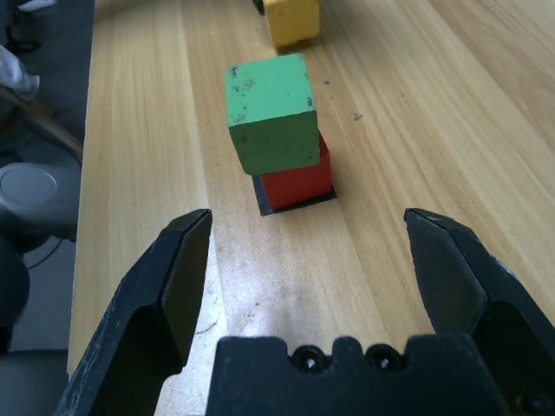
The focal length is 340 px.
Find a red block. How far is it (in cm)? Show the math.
Location: (291, 186)
Edges: (264, 185), (330, 161)
Span in pixels = sqrt((330 - 264)^2 + (185 - 161)^2) = 70 px
True span: about 4.0 cm
Depth = focal length * true span / span in pixels = 340 * 4.0 / 70 = 19.4 cm
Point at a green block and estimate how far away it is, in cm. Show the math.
Location: (272, 123)
Edges: (261, 61), (281, 170)
Span in pixels = sqrt((281 - 261)^2 + (170 - 61)^2) = 111 px
True span: about 5.5 cm
Depth = focal length * true span / span in pixels = 340 * 5.5 / 111 = 16.8 cm
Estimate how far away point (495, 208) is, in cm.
19.7
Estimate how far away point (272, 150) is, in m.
0.17
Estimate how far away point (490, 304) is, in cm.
7.6
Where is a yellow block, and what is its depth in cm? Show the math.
Location: (293, 19)
Edges: (268, 24), (318, 24)
Span in pixels = 318 - 268 = 50 px
True span: about 4.1 cm
Depth = focal length * true span / span in pixels = 340 * 4.1 / 50 = 27.9 cm
